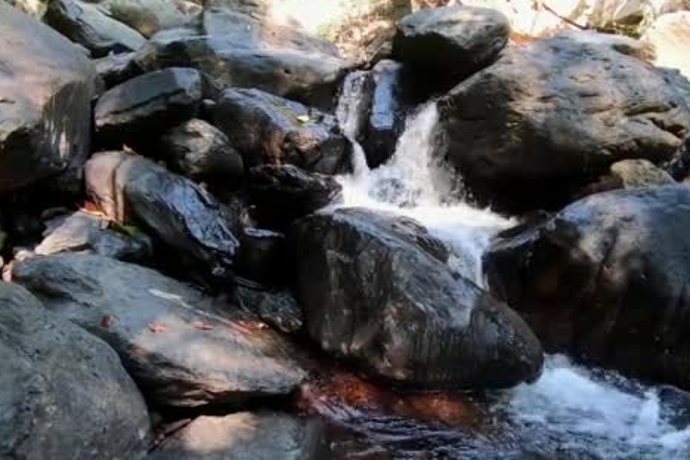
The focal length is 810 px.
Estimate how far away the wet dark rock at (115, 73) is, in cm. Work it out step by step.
Edges: (99, 78), (137, 63)
Actual span: about 33.2 cm
Apparent span = sqrt((137 - 99)^2 + (78 - 63)^2) = 41 px
Depth = focal length * actual span / apparent span = 810 * 33.2 / 41 = 655.9 cm
